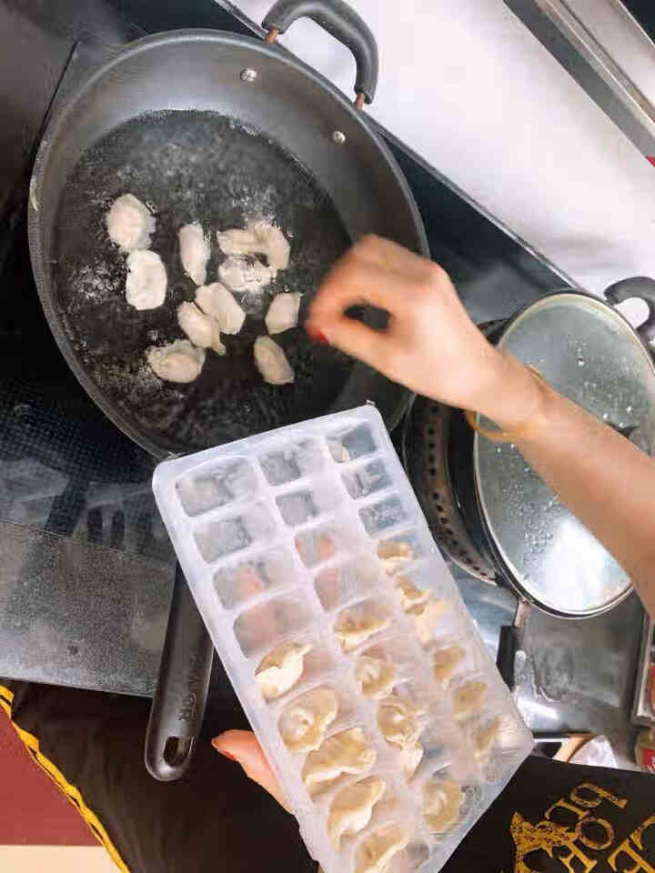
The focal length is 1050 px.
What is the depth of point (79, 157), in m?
0.845
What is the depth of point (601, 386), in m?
0.983
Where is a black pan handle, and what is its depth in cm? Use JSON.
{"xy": [179, 688], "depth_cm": 75.0}
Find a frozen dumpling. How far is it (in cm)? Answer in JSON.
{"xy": [353, 808], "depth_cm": 71.5}
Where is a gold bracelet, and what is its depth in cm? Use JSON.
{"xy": [502, 433], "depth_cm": 88.4}
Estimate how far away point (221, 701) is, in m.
0.930
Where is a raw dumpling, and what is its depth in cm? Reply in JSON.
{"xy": [338, 757], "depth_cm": 72.9}
